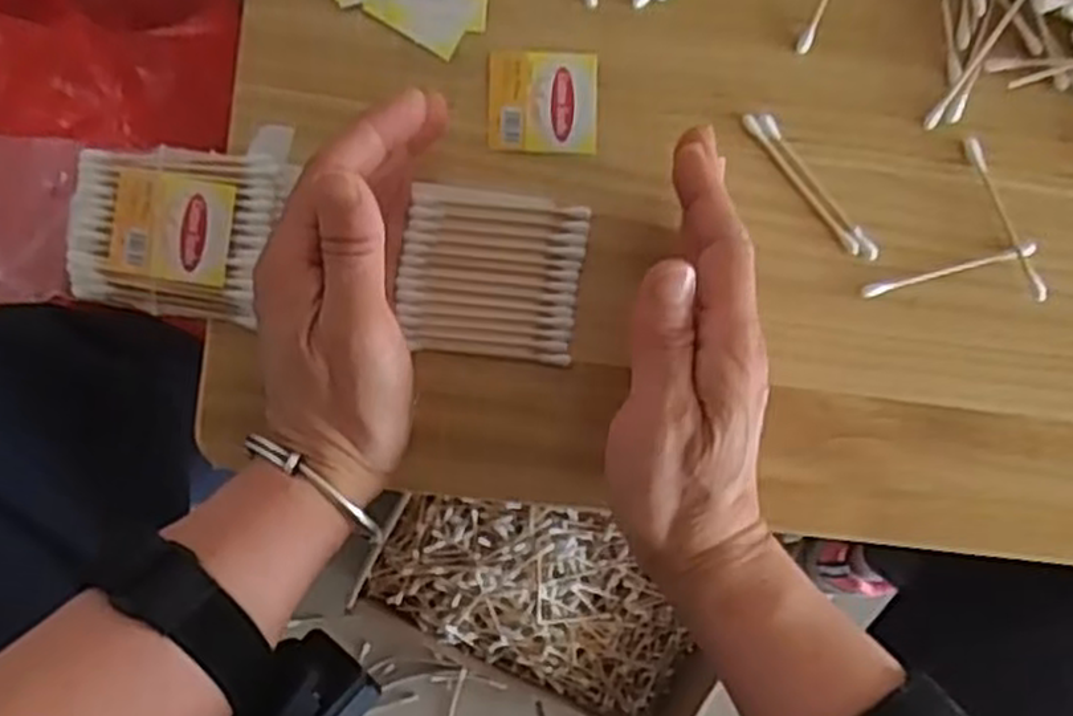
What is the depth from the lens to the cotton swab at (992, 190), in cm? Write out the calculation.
Opposite edges: (969, 136), (1048, 298)
Real size across the line of sight ≈ 7.4 cm
Size in the image = √((1048 - 969)² + (298 - 136)²) = 180 px
Focal length ≈ 990 px
Depth = focal length · real size / size in the image = 990 · 7.4 / 180 = 40.7 cm
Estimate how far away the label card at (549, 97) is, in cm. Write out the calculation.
Opposite edges: (488, 101), (597, 101)
Real size across the line of sight ≈ 4.4 cm
Size in the image = 597 - 488 = 109 px
Depth = focal length · real size / size in the image = 990 · 4.4 / 109 = 40.0 cm
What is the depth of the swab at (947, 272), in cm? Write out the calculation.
Opposite edges: (860, 291), (1037, 250)
Real size across the line of sight ≈ 7.5 cm
Size in the image = √((1037 - 860)² + (291 - 250)²) = 182 px
Depth = focal length · real size / size in the image = 990 · 7.5 / 182 = 40.8 cm
